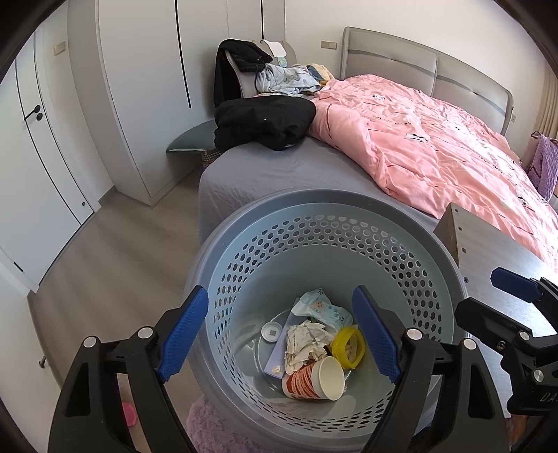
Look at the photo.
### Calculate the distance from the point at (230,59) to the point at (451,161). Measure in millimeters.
Somewhere around 1301 mm.

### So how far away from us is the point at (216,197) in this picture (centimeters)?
Around 55.5 cm.

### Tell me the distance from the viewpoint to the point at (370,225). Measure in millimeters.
That's 248 mm.

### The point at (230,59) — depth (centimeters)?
The camera is 95.5 cm from the point at (230,59).

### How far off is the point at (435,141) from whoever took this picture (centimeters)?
Around 63.9 cm.

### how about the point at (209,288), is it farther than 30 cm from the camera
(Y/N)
N

